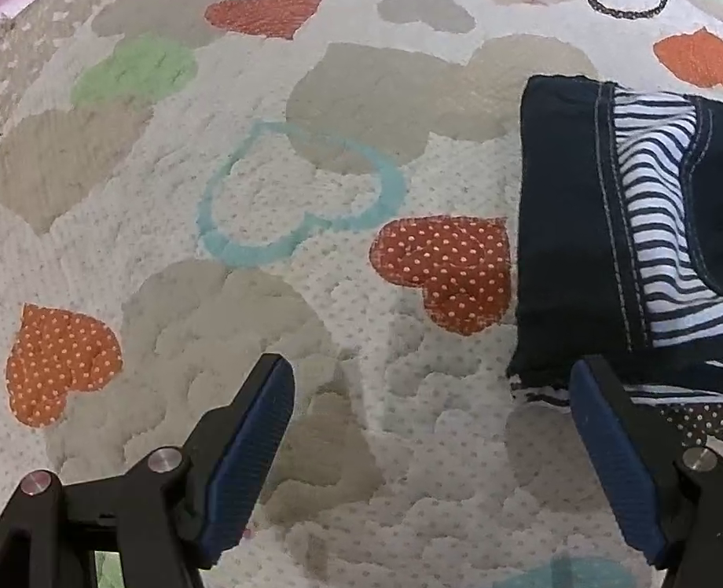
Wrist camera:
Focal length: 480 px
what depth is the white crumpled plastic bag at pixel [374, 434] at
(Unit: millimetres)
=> not in view
Which object has the greater depth, pixel [680, 77] or pixel [28, 311]?
=> pixel [680, 77]
